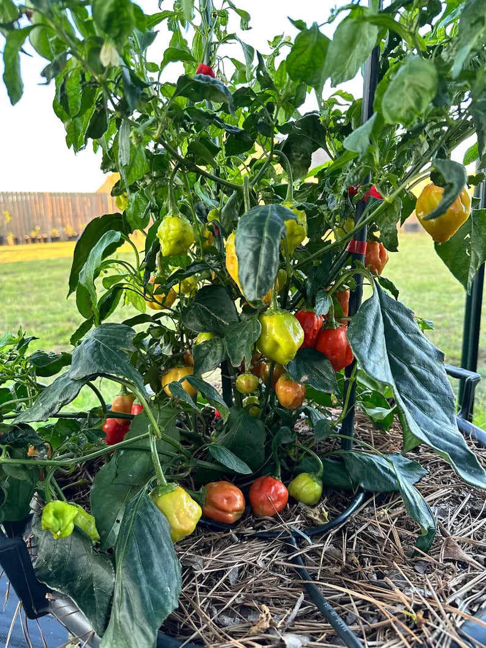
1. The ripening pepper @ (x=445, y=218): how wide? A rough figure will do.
approximately 5 centimeters
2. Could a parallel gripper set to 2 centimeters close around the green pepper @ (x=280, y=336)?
no
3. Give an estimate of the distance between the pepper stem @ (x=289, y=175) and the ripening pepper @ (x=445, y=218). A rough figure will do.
approximately 14 centimeters
